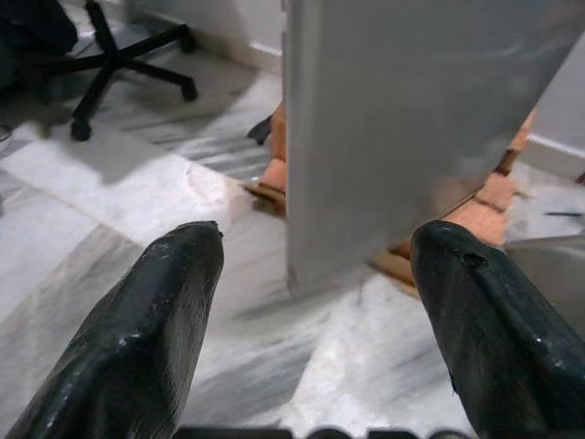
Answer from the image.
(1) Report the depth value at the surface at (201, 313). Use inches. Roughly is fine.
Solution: Approximately 3 in.
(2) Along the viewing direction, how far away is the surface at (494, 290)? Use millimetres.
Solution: Roughly 66 mm from the viewpoint.
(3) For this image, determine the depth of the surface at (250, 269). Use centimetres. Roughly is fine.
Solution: The surface at (250, 269) sits about 87 cm away.
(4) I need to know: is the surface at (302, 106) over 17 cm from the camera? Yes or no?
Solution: yes
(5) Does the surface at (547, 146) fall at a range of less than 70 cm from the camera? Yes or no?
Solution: no
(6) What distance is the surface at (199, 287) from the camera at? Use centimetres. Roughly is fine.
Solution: It's roughly 8 cm from the lens.
